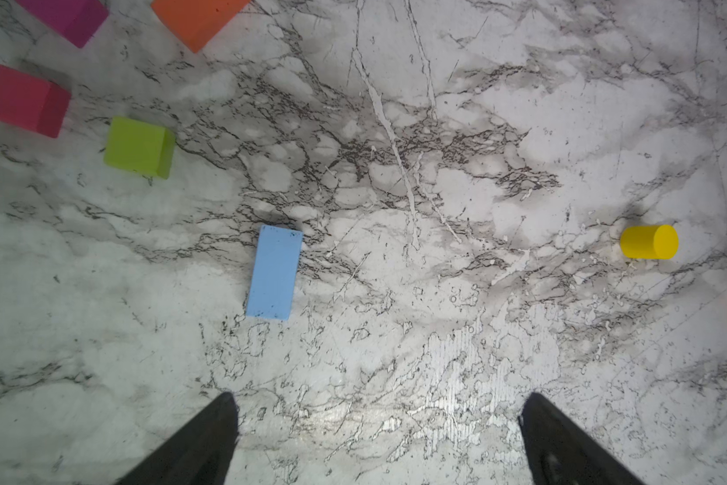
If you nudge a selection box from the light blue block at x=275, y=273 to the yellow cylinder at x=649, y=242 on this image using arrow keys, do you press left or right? right
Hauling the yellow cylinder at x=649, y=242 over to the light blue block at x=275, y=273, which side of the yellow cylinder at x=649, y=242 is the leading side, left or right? left
